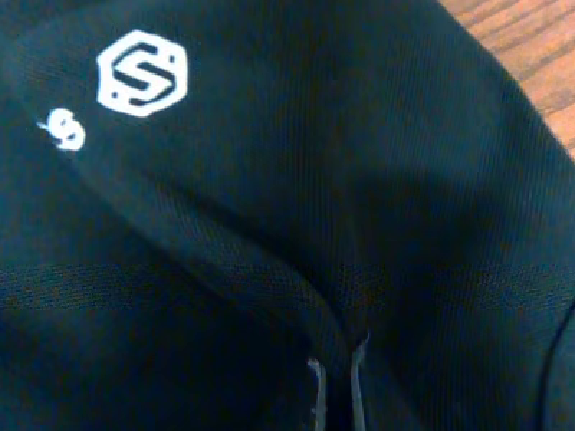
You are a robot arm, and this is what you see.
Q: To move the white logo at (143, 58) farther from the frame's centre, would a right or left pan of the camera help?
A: right
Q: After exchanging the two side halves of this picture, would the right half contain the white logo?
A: yes
